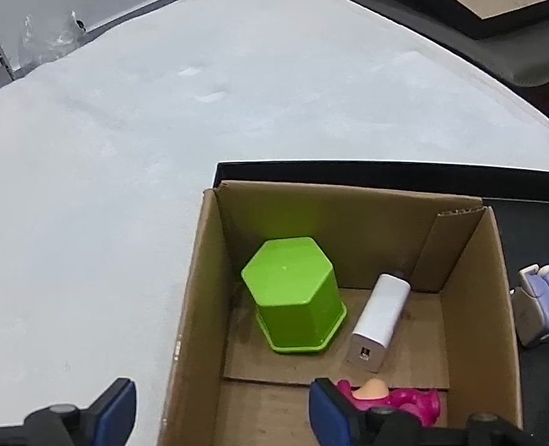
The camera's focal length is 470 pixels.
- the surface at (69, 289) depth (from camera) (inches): 12.9
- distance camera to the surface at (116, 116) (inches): 17.9
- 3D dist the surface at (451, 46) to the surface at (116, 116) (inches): 16.0
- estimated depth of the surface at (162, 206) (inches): 14.6
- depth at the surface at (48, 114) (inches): 18.6
